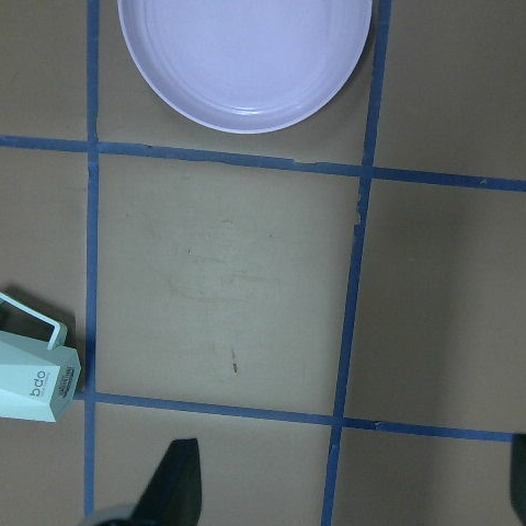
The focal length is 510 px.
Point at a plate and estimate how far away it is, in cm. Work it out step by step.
Location: (242, 66)
Endpoints: (137, 66), (354, 66)
Apparent size = 354 - 137 = 217 px
Actual size: about 17.3 cm
Distance = focal length * actual size / apparent size = 510 * 17.3 / 217 = 40.7 cm
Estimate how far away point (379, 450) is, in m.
0.496
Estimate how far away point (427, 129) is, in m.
0.436
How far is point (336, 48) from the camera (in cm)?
41.5
